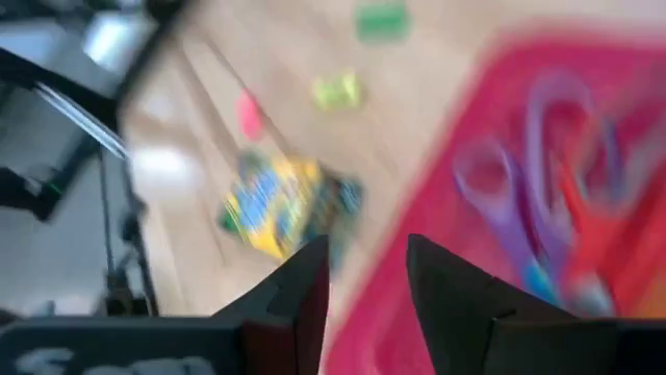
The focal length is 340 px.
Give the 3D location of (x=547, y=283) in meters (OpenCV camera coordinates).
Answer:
(0.094, 0.042, 0.148)

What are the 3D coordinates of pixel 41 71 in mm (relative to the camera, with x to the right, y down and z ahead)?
(-455, -182, 517)

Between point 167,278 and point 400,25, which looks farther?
point 167,278

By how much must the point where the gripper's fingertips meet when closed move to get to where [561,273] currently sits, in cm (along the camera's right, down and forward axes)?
(8.8, 1.8, 3.7)

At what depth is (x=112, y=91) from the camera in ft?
1.962

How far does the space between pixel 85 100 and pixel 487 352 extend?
0.698 metres

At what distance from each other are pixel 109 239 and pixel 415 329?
489 mm

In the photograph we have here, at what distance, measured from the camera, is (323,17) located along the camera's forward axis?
1.103ft

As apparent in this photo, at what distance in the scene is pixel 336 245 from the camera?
24.5 centimetres

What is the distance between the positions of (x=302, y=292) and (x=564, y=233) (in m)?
0.135

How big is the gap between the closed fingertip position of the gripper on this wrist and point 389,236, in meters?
0.114

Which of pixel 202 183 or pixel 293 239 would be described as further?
pixel 202 183

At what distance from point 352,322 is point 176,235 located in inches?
9.80

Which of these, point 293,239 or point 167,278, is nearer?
point 293,239

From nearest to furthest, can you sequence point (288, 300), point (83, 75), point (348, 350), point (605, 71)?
point (288, 300) → point (605, 71) → point (348, 350) → point (83, 75)

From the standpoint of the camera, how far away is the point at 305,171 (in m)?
0.248

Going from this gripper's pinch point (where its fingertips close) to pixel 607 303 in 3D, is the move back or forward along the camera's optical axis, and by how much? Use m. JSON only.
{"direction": "forward", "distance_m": 0.022}

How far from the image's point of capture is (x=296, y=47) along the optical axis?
34.7cm

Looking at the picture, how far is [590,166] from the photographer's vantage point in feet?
0.458

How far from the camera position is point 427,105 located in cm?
23.6

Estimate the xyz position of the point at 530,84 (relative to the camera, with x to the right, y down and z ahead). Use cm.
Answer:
(10.1, -5.4, 17.3)

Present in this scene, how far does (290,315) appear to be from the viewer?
5.9 centimetres

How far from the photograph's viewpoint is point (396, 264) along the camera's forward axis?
21.0 centimetres

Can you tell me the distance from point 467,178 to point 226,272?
8.94 inches

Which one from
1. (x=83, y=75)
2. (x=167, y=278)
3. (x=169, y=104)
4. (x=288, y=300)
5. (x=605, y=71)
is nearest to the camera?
(x=288, y=300)

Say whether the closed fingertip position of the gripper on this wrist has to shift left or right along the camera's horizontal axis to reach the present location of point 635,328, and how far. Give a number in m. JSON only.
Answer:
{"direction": "right", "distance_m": 0.021}

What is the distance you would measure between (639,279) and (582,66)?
99 millimetres
